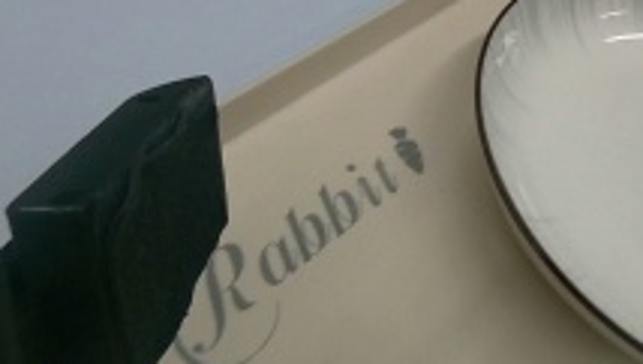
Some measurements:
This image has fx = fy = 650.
Input: How much distance lies between pixel (578, 4) and pixel (572, 191), point to point, in mm? No need to be exact. Number only.
Output: 77
Input: Compare the depth of pixel (575, 1) and pixel (82, 347); which is closer to the camera?
Output: pixel (82, 347)
Input: Depth estimate for pixel (187, 344), please. In mm, please. No need to be exact. Number only.
Output: 186
Input: What's the range from the camera to pixel (280, 305), in mm? No need to be exact. Number only.
Output: 193
Input: how far away is pixel (578, 4) from the camera in this shot
In mm, please. No need to be exact. Number only.
Output: 244
